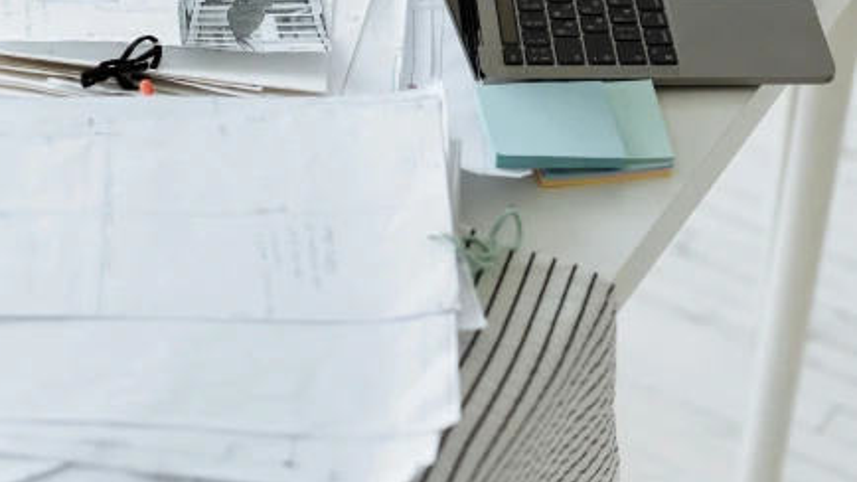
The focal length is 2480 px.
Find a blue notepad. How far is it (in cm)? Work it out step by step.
Pixel: (551, 125)
Opposite edges: (480, 113), (621, 139)
Size in the image = √((621 − 480)² + (139 − 113)²) = 143 px
Physical size ≈ 9.2 cm
Depth = focal length × physical size ÷ size in the image = 2480 × 9.2 ÷ 143 = 159.6 cm
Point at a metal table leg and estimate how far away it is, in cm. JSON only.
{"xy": [794, 281], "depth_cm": 229.6}
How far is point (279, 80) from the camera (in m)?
1.64
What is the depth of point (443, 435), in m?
1.41
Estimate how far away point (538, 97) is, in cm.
163.5
